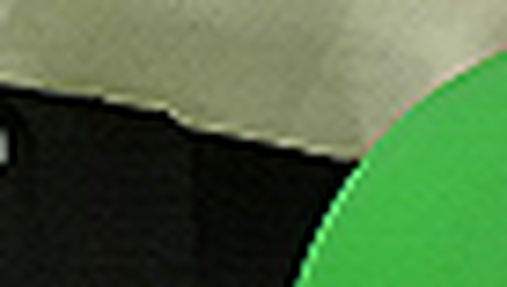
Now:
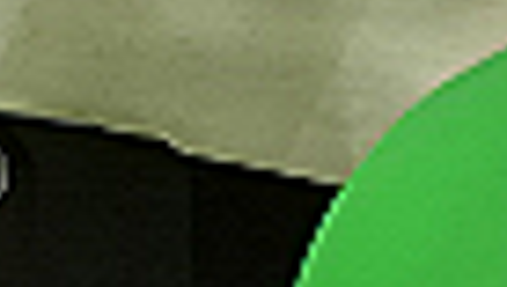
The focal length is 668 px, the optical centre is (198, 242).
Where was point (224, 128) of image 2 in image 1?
[229, 99]
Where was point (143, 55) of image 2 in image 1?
[147, 23]
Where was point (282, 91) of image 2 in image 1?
[289, 62]
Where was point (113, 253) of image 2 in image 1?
[114, 229]
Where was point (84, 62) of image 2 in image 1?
[87, 31]
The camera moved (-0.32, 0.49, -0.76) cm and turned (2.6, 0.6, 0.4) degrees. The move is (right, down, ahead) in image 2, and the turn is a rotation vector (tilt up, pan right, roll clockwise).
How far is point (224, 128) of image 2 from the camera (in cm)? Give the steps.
In image 1: (229, 99)
Lens distortion: small
With the camera's turn undone = (229, 99) rotated by (-2.6, -0.6, -0.4) degrees = (221, 130)
Parallax in x = 221 - 224 = -3 px, too small to triangulate
Depth: about 90.6 cm
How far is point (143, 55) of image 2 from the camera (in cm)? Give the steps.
In image 1: (147, 23)
Lens distortion: small
With the camera's turn undone = (147, 23) rotated by (-2.6, -0.6, -0.4) degrees = (139, 56)
Parallax in x = 139 - 143 = -4 px, too small to triangulate
Depth: about 86.9 cm
